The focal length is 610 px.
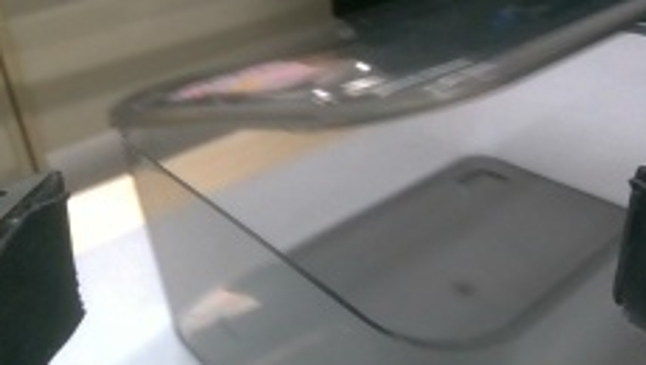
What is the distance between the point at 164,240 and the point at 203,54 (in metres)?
1.457

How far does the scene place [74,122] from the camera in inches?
56.79

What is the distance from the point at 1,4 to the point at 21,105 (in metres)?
0.227

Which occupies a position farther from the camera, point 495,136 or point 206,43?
point 206,43

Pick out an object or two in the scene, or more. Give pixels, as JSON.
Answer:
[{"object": "lid", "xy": [476, 32]}]

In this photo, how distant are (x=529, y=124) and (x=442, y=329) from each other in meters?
0.151

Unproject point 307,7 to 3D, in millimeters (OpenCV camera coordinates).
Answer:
(-48, -520, 1784)

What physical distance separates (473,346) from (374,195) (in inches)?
8.99

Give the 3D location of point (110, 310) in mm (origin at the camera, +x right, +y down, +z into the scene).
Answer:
(-100, 60, 284)

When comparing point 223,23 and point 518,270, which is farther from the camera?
point 223,23

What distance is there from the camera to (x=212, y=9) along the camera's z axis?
1.574m

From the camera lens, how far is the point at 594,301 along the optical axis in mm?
151

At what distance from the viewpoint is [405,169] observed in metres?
0.364

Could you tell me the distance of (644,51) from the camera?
0.291m

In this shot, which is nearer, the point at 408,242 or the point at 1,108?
the point at 408,242

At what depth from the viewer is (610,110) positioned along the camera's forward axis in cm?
31.6

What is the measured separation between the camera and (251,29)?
5.520 ft

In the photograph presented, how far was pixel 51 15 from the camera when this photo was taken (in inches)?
51.60
